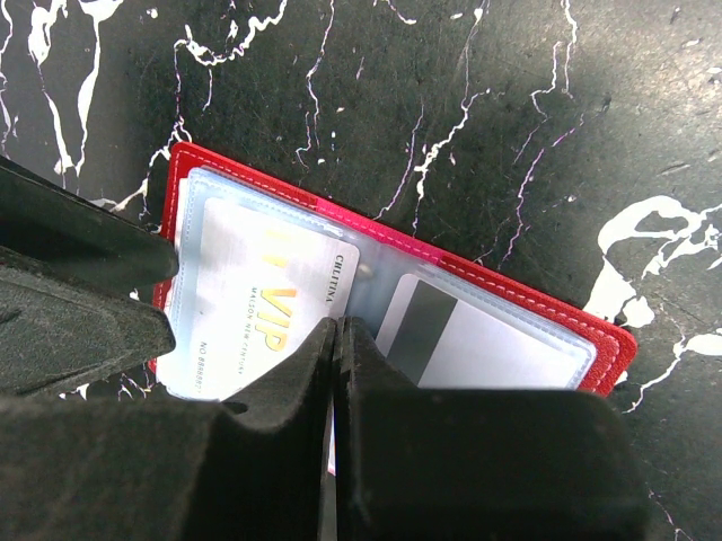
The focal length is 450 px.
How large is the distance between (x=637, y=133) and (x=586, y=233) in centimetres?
2.7

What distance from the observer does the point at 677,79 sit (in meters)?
0.100

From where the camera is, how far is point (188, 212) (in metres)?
0.161

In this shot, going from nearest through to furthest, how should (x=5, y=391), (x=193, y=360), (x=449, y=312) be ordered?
1. (x=5, y=391)
2. (x=449, y=312)
3. (x=193, y=360)

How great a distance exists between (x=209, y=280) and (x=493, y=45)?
0.122m

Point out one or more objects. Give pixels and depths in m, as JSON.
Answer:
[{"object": "red card holder", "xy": [512, 295], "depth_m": 0.129}, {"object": "VIP card", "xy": [253, 299], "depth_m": 0.162}]

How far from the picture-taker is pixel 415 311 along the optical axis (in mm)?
139

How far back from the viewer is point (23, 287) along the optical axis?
0.099 meters

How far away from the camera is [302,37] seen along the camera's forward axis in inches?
5.08

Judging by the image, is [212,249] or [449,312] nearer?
[449,312]

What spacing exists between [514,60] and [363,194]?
0.180 feet

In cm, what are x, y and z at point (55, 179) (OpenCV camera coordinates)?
(-13.1, -4.1, 18.8)

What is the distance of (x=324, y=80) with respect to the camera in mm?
131

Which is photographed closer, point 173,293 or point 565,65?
point 565,65

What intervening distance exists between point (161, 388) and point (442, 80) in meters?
0.180

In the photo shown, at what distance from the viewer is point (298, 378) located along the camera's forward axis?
0.089 meters

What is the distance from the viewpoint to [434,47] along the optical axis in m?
0.117

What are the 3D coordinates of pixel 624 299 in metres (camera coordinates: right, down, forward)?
(0.071, 0.007, 0.119)
